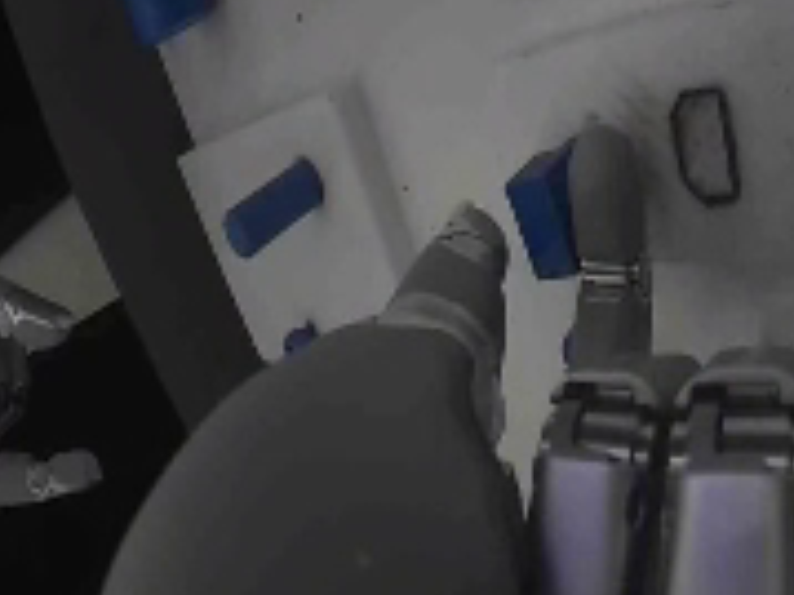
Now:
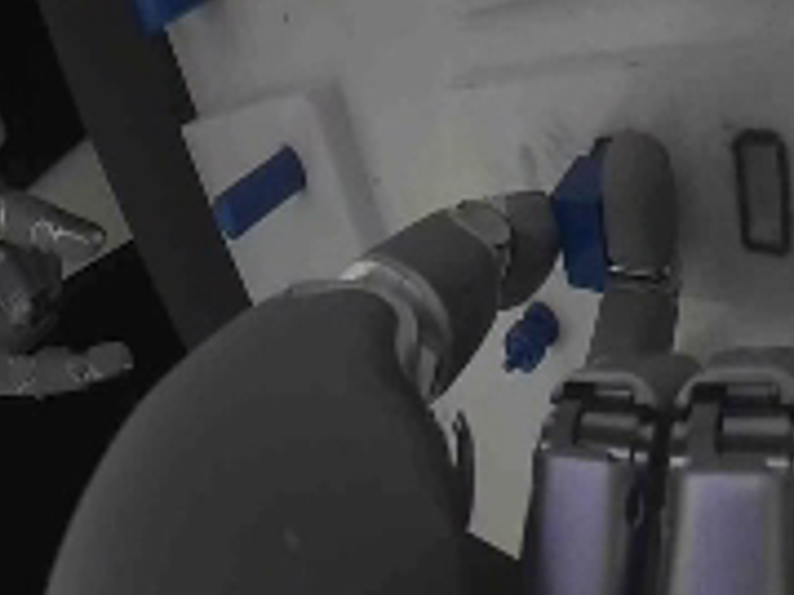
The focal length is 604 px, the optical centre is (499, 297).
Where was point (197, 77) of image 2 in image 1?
[194, 102]
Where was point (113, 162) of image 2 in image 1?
[97, 211]
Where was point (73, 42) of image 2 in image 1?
[59, 87]
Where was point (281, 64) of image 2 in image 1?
[295, 70]
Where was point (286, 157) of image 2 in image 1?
[300, 169]
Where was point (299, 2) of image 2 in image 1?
out of view
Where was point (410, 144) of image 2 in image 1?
[446, 139]
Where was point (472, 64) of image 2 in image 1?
[524, 35]
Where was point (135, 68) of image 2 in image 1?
[126, 105]
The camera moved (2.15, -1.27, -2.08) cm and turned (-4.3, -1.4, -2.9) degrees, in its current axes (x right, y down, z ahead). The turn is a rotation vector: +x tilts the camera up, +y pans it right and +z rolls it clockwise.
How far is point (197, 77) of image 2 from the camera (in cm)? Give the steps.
Same point in image 1: (194, 102)
Lens distortion: too large to triangulate
Estimated depth ≈ 29.6 cm
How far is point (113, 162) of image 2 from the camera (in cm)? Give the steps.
Same point in image 1: (97, 211)
Lens distortion: too large to triangulate
Estimated depth ≈ 51.3 cm
